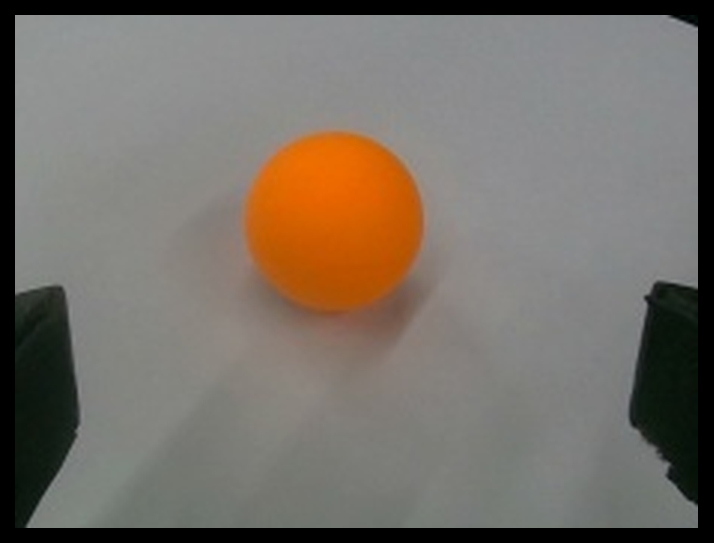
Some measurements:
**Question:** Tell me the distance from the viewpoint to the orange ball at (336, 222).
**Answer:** Roughly 5.1 in.

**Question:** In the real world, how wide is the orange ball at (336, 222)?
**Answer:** Roughly 1.5 in.

